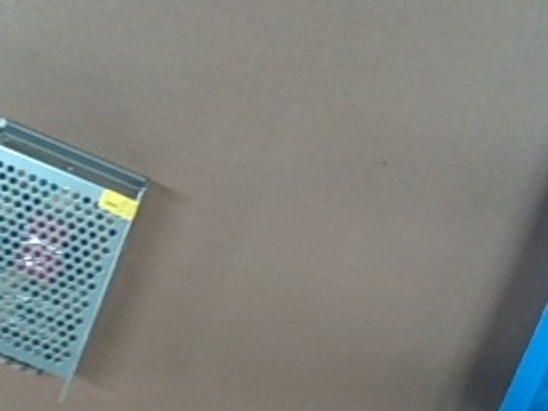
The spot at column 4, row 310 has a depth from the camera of 40.4 centimetres.
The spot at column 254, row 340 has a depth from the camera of 45.0 centimetres.
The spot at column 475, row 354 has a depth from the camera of 45.5 centimetres.
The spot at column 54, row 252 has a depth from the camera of 39.9 centimetres.
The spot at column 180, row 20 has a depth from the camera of 41.6 centimetres.
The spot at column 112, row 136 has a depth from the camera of 42.6 centimetres.
